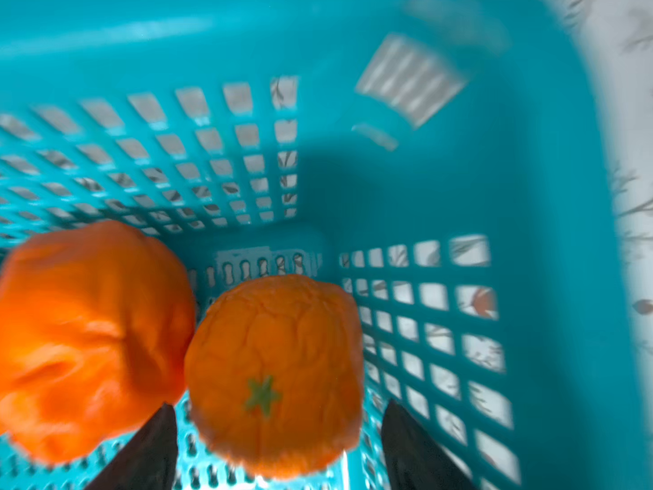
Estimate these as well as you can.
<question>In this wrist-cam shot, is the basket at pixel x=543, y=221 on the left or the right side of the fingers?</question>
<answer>right</answer>
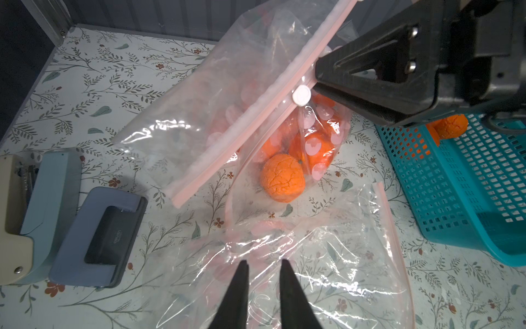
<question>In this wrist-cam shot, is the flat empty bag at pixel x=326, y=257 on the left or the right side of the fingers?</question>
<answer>right</answer>
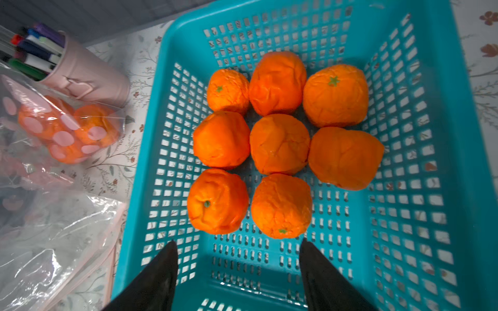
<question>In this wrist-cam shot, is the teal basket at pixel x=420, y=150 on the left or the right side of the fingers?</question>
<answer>right</answer>
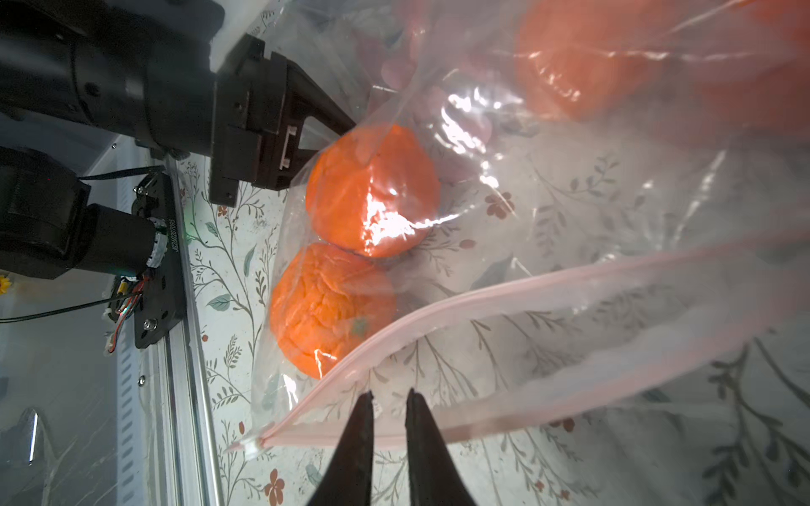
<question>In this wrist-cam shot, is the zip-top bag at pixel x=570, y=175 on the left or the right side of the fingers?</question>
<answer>right</answer>
